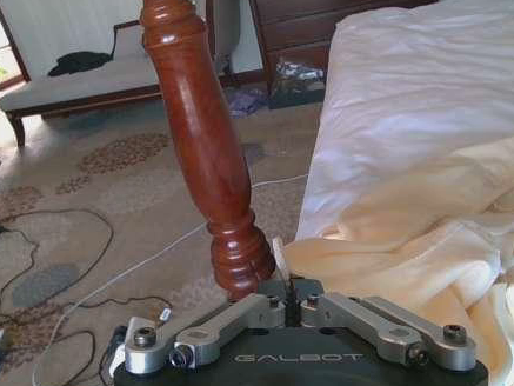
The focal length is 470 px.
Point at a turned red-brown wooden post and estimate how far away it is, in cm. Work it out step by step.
Location: (188, 105)
Edge pixels: (162, 97), (217, 80)
Span in pixels = √((217 - 162)² + (97 - 80)²) = 58 px
Physical span ≈ 7.8 cm
Distance = focal length × physical span / span in pixels = 470 × 7.8 / 58 = 63.2 cm
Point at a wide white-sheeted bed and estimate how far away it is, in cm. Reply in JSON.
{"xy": [446, 71], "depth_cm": 87.2}
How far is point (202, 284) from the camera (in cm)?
149.4
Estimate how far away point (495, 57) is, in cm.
88.8
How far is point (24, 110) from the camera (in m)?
3.365
